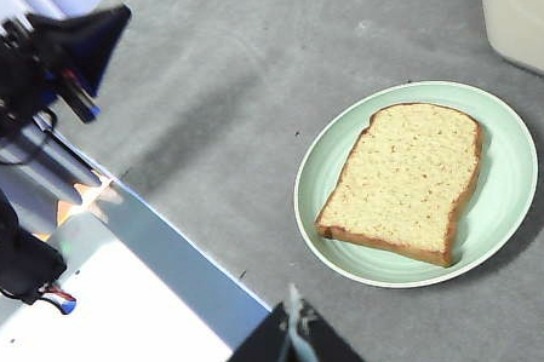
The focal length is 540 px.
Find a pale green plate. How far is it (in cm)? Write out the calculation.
Position in the image: (500, 200)
Endpoints: (298, 224), (533, 145)
Apparent span = √((533 − 298)² + (224 − 145)²) = 248 px
Physical span ≈ 19.5 cm
Depth = focal length × physical span ÷ apparent span = 540 × 19.5 ÷ 248 = 42.5 cm
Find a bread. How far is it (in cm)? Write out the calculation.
Position in the image: (399, 199)
Endpoints: (347, 160), (469, 196)
Apparent span = √((469 − 347)² + (196 − 160)²) = 127 px
Physical span ≈ 10.9 cm
Depth = focal length × physical span ÷ apparent span = 540 × 10.9 ÷ 127 = 46.3 cm
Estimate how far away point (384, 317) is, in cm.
42.1
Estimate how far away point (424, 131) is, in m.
0.46
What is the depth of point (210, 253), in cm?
51.5
